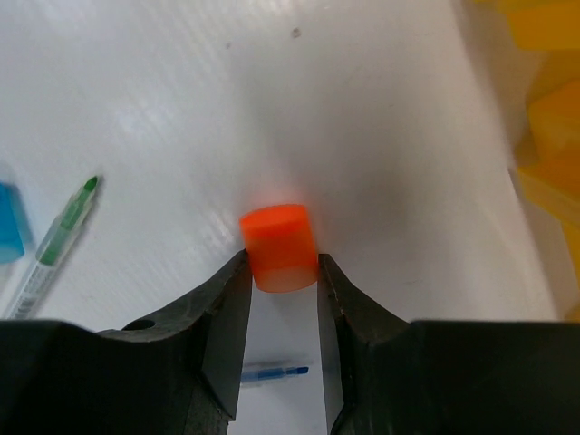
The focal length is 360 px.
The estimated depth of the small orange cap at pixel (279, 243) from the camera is 5.5 inches.
